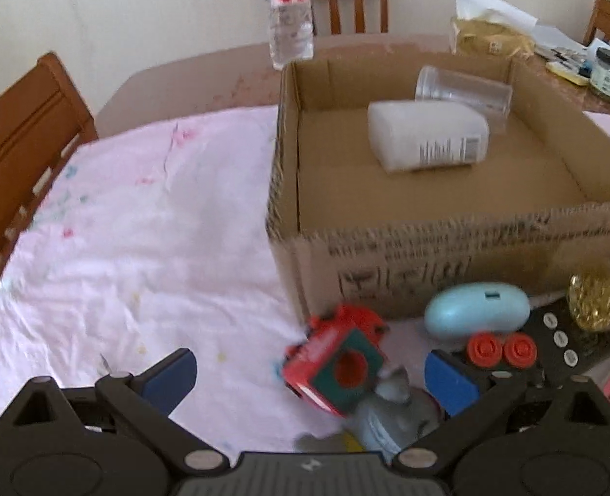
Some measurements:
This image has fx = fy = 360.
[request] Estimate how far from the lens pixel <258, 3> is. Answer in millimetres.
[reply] 1042 millimetres.
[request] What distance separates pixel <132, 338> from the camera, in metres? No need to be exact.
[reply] 0.22 metres.
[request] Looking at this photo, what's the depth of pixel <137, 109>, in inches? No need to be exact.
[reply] 19 inches.
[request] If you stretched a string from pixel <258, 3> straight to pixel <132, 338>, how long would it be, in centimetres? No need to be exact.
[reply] 123 centimetres.
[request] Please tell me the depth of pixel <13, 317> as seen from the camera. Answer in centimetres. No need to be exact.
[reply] 24 centimetres.
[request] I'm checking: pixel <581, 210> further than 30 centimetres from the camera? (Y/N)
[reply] N.
